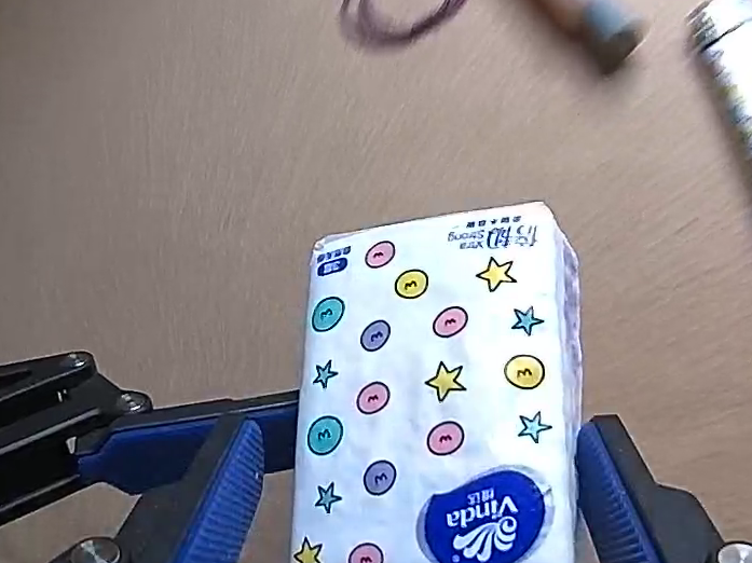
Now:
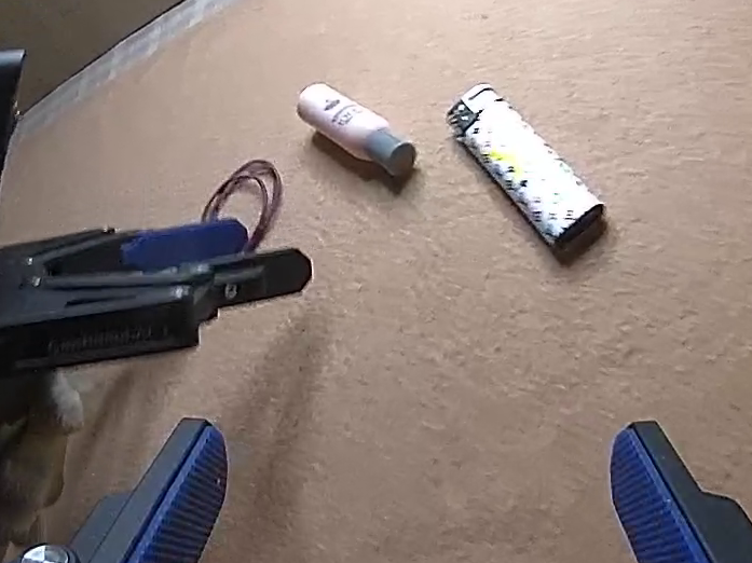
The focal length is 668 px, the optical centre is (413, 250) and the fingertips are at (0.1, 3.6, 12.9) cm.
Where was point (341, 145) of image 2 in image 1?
out of view
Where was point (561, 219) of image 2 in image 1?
out of view
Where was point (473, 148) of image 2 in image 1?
[712, 70]
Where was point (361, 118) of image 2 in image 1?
out of view
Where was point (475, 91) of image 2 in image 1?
out of view
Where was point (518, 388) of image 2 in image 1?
[681, 378]
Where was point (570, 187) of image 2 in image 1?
out of view
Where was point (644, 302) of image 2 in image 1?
out of view
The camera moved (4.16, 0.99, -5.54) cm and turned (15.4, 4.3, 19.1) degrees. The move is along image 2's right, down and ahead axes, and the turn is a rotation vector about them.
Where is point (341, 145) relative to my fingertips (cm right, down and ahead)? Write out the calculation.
Match in image 1: out of view, so can't triangulate
Depth by eye ≈ 30.2 cm
Right of the camera = (x − centre x) × depth ÷ focal length = (341 − 413) × 30.2 ÷ 668 = -3.3 cm
Down from the camera = (y − centre y) × depth ÷ focal length = (145 − 250) × 30.2 ÷ 668 = -4.7 cm
From the fingertips = (right, down, depth) − fingertips = (-3.3, -4.7, 30.2) − (0.1, 3.6, 12.9) = (-3.4, -8.3, 17.3) cm
If I closed now, would that point be between the fingertips? no
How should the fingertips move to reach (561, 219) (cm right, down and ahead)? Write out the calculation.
Match in image 1: out of view, so can't triangulate
Depth by eye ≈ 22.9 cm
Right of the camera = (x − centre x) × depth ÷ focal length = (561 − 413) × 22.9 ÷ 668 = 5.1 cm
Down from the camera = (y − centre y) × depth ÷ focal length = (219 − 250) × 22.9 ÷ 668 = -1.1 cm
From the fingertips = (right, down, depth) − fingertips = (5.1, -1.1, 22.9) − (0.1, 3.6, 12.9) = (5.0, -4.7, 10.0) cm
If I closed now, would that point be between the fingertips? no
